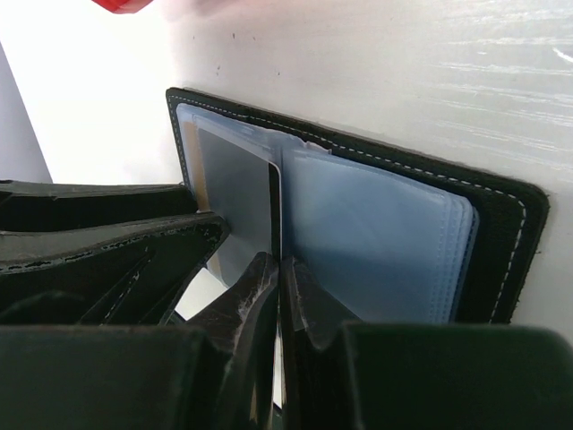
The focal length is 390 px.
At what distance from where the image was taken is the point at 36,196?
149 millimetres

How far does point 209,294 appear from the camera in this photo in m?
0.251

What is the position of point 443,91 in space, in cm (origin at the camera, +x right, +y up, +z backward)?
(3.8, 2.9, -9.2)

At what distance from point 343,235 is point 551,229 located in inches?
2.33

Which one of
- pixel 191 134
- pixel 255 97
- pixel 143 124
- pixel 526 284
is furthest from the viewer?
pixel 143 124

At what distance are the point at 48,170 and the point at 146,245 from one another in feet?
1.636

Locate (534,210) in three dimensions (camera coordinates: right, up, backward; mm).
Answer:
(55, 1, -84)

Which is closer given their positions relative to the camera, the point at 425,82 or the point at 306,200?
the point at 425,82

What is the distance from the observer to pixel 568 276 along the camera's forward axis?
0.086m

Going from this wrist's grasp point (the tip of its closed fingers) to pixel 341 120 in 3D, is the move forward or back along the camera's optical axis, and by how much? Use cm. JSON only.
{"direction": "back", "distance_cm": 3.1}

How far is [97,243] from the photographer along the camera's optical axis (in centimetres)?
12.9

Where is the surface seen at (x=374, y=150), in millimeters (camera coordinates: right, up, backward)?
(25, 18, -110)

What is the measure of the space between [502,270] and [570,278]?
0.014 m

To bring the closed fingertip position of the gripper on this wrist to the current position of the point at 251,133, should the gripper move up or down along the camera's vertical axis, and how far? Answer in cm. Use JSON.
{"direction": "up", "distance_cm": 4.9}

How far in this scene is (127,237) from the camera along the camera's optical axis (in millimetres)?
137

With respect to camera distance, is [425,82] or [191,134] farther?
[191,134]

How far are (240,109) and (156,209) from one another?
66mm

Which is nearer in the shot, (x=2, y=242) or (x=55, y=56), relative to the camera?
(x=2, y=242)

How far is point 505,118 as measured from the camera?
0.084 m

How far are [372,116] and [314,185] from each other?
0.105 feet

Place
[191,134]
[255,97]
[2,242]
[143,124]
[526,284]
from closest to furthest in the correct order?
[526,284], [2,242], [255,97], [191,134], [143,124]

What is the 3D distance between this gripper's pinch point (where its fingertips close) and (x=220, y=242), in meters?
0.036

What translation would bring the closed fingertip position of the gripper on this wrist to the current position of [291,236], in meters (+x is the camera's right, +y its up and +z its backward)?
(0.005, 0.009, -0.001)

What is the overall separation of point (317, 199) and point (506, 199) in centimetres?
6.0

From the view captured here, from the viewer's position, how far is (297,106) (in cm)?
13.0

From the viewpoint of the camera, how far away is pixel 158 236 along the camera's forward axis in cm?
14.7

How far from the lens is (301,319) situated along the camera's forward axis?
0.275 ft
